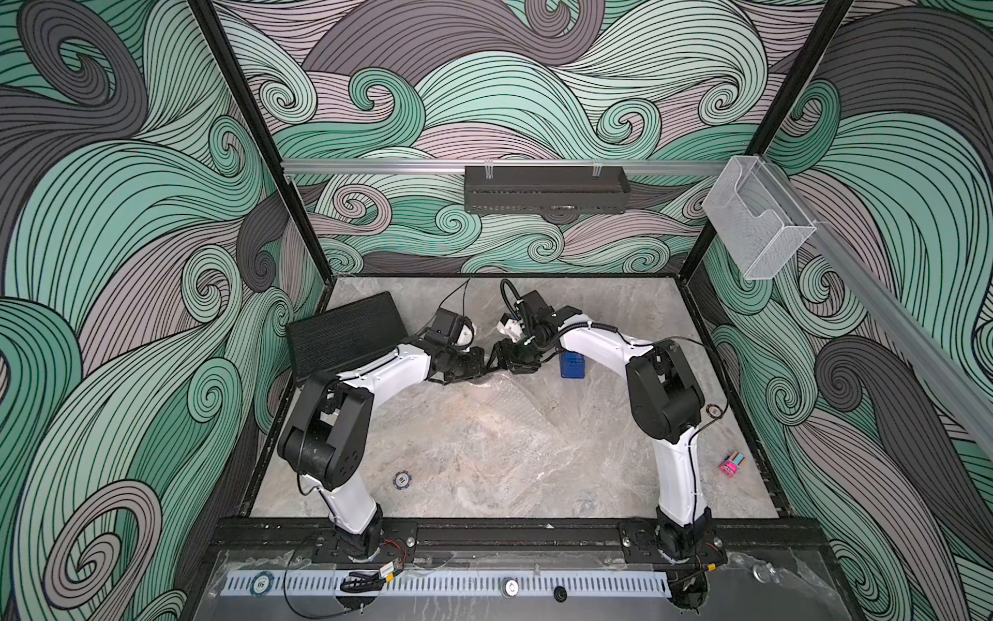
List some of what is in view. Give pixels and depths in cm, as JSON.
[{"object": "pink small box", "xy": [730, 466], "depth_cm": 82.1}, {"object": "black base rail", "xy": [313, 536], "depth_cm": 74.9}, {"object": "black ribbed case", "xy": [319, 345], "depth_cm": 99.6}, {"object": "white slotted cable duct", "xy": [232, 584], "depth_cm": 70.6}]
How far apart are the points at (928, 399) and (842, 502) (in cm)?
27.3
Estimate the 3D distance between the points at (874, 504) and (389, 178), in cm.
123.4
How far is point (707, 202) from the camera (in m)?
0.993
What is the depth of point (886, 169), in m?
0.646
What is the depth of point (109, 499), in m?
0.561
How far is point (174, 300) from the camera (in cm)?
67.6
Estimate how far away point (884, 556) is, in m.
0.649
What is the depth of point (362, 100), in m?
0.865
